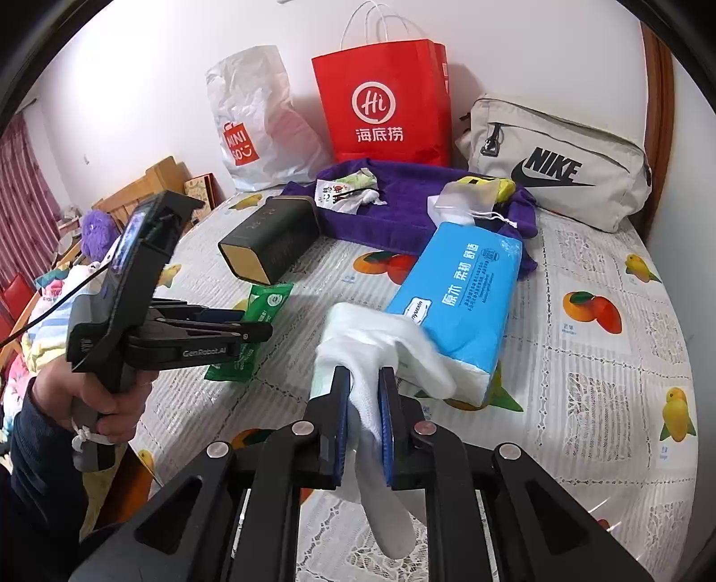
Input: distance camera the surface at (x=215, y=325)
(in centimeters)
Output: about 18.0 centimeters
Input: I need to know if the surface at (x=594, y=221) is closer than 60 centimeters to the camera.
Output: yes
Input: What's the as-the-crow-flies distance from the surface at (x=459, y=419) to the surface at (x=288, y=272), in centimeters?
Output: about 26.1 centimeters
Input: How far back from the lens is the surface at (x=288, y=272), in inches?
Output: about 13.4 inches
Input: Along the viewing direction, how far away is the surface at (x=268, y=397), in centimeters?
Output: about 22.2 centimeters
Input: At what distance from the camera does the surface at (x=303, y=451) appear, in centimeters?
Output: about 7.1 centimeters
